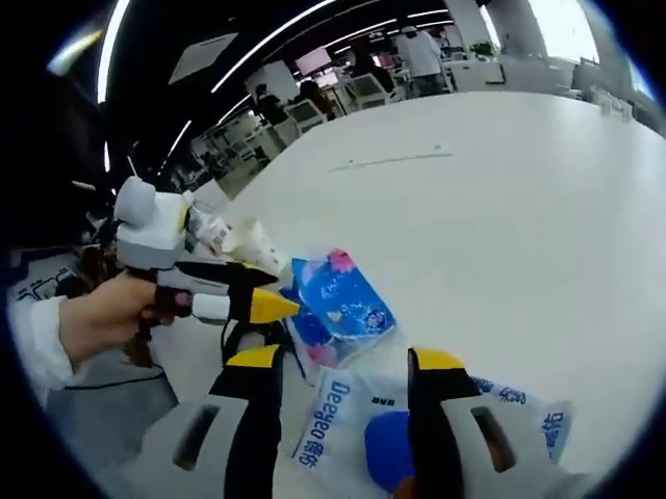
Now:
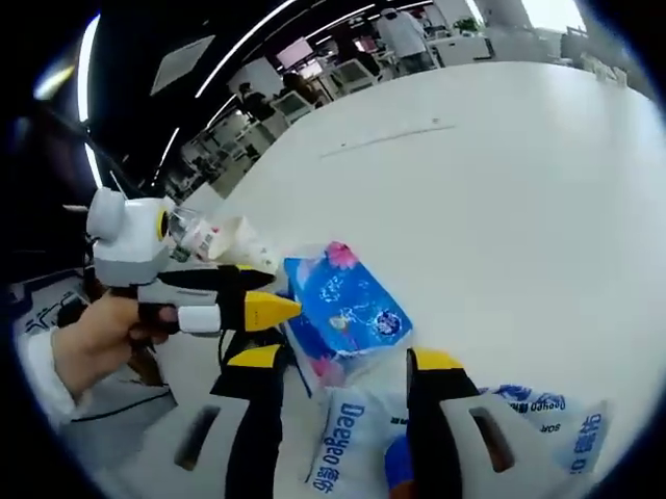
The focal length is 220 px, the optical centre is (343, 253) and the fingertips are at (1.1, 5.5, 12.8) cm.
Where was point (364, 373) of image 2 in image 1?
[356, 358]
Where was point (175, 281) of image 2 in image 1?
[191, 271]
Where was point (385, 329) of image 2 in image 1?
[373, 324]
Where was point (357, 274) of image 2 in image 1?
[353, 278]
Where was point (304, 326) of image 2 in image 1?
[304, 318]
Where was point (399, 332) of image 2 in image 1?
[384, 326]
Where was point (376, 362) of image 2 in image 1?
[366, 348]
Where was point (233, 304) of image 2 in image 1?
[241, 297]
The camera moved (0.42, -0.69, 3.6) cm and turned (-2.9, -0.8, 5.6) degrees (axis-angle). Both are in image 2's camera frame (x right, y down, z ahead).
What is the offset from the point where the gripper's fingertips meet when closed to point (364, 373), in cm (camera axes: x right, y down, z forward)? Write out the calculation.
Match in image 1: (356, 358)
Lens distortion: too large to triangulate
Estimated depth: about 15.3 cm
Right of the camera: about 1.7 cm
Down from the camera: about 9.5 cm
From the fingertips = (right, down, depth) - fingertips = (1.7, 9.5, 15.3) - (1.1, 5.5, 12.8) = (0.6, 4.0, 2.5) cm
Between the fingers? no
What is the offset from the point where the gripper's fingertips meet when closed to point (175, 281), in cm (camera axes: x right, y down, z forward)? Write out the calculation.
Match in image 1: (191, 271)
Lens distortion: too large to triangulate
Estimated depth: about 14.8 cm
Right of the camera: about -14.5 cm
Down from the camera: about 2.4 cm
From the fingertips = (right, down, depth) - fingertips = (-14.5, 2.4, 14.8) - (1.1, 5.5, 12.8) = (-15.6, -3.1, 2.0) cm
Between the fingers? no
